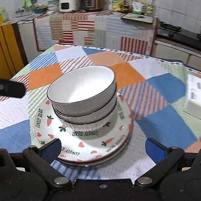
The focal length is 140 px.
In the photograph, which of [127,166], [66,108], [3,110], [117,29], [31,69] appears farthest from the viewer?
[117,29]

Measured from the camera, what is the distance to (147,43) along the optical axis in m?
1.175

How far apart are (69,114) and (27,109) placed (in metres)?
0.231

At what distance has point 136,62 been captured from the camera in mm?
537

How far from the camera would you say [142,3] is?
47.58 inches

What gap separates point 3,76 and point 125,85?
2.011ft

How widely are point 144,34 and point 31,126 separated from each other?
1.179 m

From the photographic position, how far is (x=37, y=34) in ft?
4.904

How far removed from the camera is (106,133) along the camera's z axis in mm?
271

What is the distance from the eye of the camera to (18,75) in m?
0.493

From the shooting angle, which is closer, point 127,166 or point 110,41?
point 127,166

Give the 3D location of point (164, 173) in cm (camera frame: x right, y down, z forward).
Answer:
(3.3, 3.6, 6.0)

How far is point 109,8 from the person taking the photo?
1416 mm

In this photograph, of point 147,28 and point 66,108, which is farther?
point 147,28

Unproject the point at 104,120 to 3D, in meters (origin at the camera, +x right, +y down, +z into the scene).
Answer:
(0.006, 0.033, 0.237)

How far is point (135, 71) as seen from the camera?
0.490 meters

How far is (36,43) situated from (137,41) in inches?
48.97
